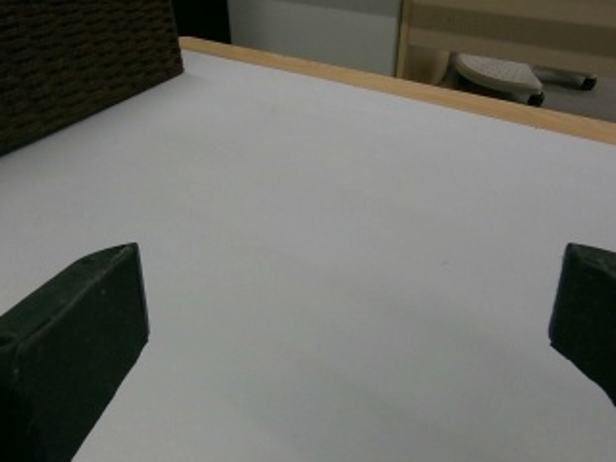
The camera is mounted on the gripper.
distance from the spot at 214,116 to the basket wall at 25,77 is roughly 17 cm
distance from the spot at 464,228 to the spot at 241,104 is roughly 28 cm
distance from the spot at 154,110 to the spot at 457,405 is roughly 41 cm
